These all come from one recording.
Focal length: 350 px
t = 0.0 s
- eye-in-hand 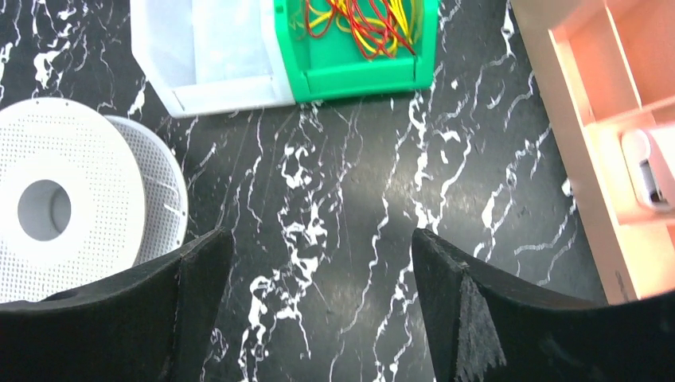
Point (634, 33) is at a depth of 25.4 cm.
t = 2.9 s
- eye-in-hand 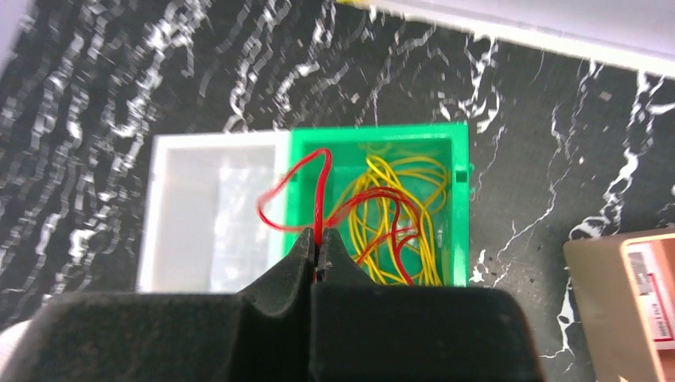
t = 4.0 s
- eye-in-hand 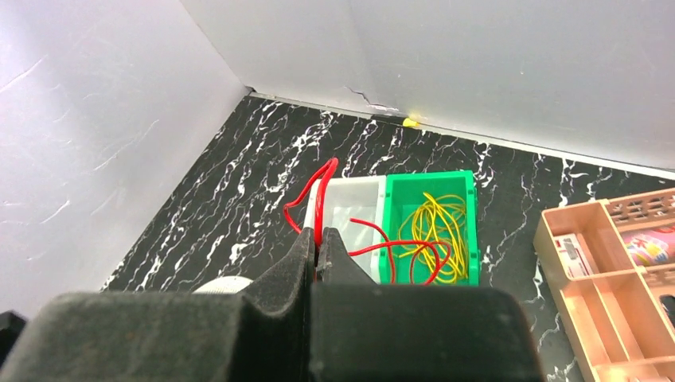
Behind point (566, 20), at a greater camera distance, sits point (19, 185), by 20.2 cm.
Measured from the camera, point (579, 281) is 36.0 cm away.
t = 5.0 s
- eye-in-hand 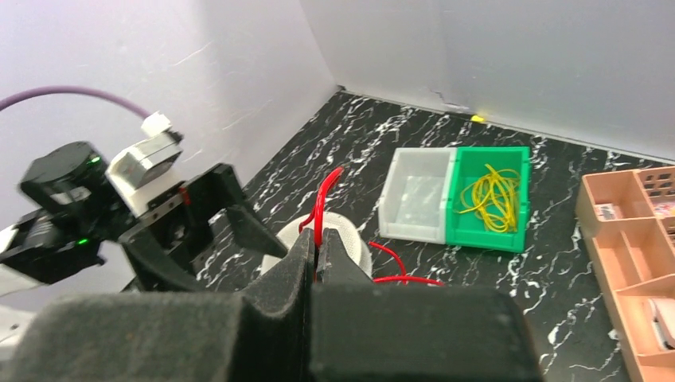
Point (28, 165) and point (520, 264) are 89.2 cm apart.
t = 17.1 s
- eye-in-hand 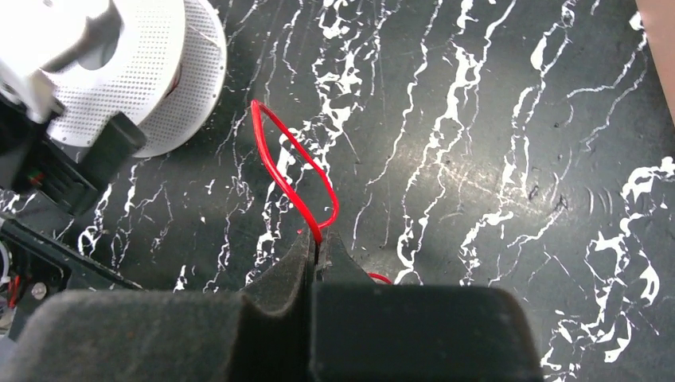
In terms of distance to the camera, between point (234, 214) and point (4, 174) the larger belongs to point (234, 214).
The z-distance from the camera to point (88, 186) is 21.0 cm.
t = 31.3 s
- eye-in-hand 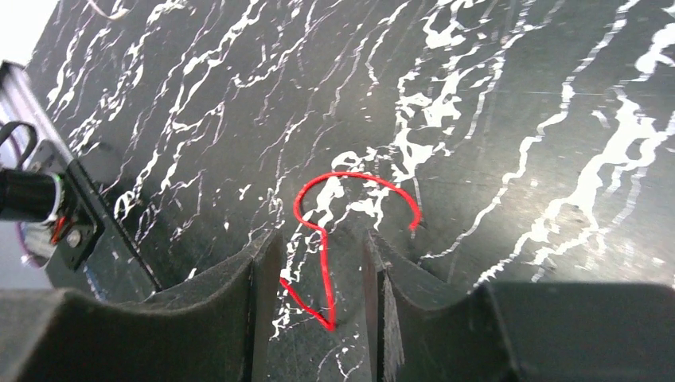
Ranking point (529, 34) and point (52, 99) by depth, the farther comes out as point (52, 99).
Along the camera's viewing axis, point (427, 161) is 23.2 cm out.
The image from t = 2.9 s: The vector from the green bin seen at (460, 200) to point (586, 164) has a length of 13.1 cm.
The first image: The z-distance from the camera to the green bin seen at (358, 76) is 28.8 cm.
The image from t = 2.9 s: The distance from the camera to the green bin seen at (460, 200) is 21.1 cm.
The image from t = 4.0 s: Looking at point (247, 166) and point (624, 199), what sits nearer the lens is point (624, 199).
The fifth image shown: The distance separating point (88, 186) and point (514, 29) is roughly 34.0 cm.
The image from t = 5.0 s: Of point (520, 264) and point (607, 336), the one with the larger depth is point (520, 264).
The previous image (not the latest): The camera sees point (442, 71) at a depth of 30.1 cm.
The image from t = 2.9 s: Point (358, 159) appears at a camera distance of 28.3 cm.
